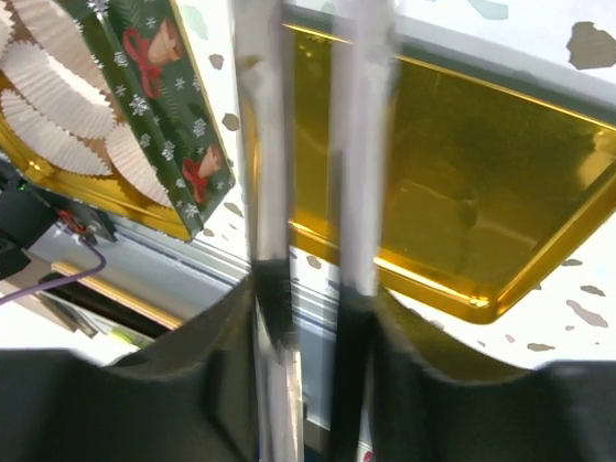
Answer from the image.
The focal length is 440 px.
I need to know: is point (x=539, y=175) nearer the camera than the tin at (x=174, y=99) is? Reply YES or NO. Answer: YES
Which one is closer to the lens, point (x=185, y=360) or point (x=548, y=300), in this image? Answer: Point (x=185, y=360)
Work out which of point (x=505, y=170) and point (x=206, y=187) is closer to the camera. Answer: Point (x=505, y=170)
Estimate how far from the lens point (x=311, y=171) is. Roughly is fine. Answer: ~265 mm
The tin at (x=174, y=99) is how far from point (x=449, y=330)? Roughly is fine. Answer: ~261 mm
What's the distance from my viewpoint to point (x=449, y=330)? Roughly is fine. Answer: ~342 mm
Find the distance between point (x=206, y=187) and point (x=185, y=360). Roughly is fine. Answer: ~221 mm
